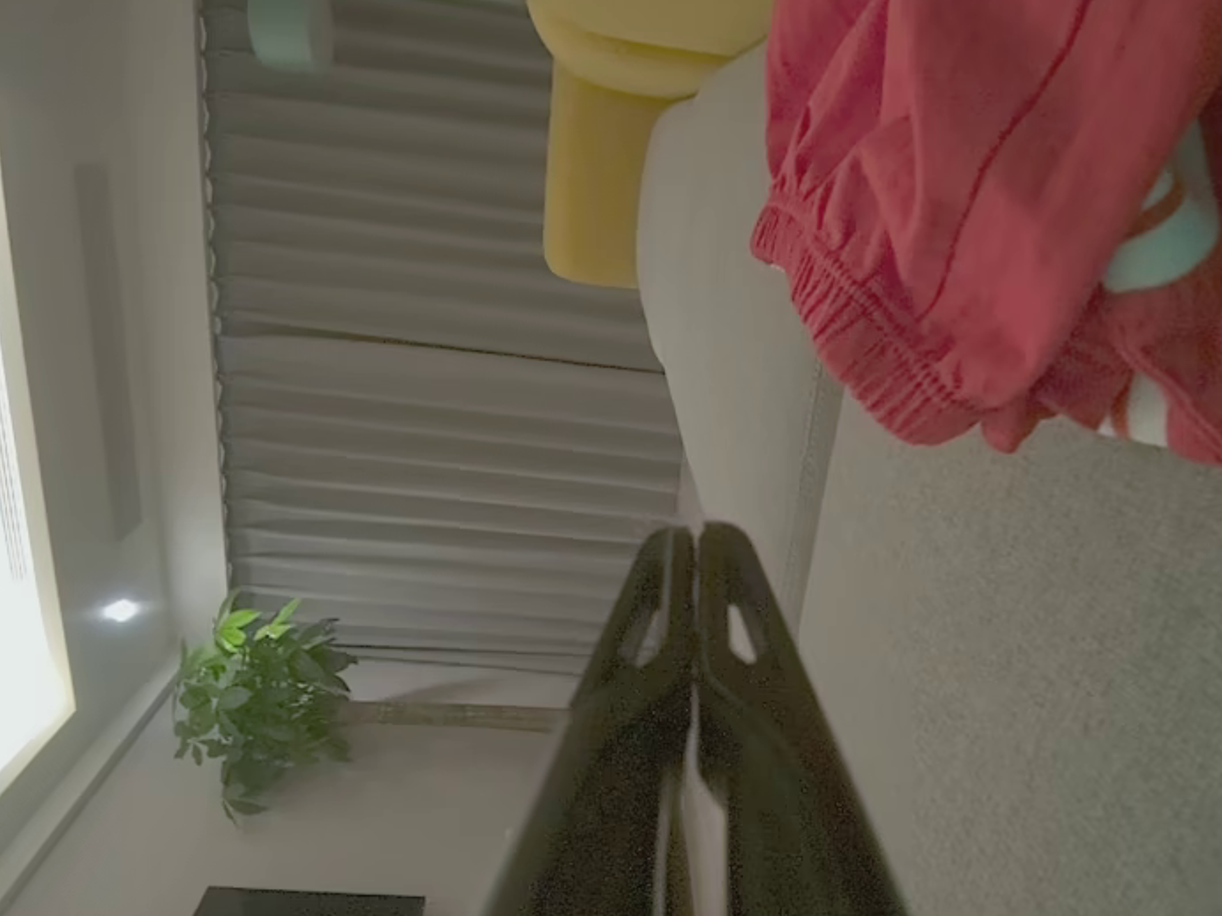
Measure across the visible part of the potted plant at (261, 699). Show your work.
True span ≈ 77.9 cm
Edge pixels: (253, 813), (268, 616)
Span in the image = √((268 − 253)² + (813 − 616)²) = 198 px
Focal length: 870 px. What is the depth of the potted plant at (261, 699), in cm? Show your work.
Depth = focal length × true span / span in the image = 870 × 77.9 / 198 = 342.3 cm
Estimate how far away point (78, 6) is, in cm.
298.9
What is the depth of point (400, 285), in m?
3.769
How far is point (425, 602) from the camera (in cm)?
429.3
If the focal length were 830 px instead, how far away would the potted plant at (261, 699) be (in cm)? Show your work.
Depth = focal length × true span / span in the image = 830 × 77.9 / 198 = 326.6 cm
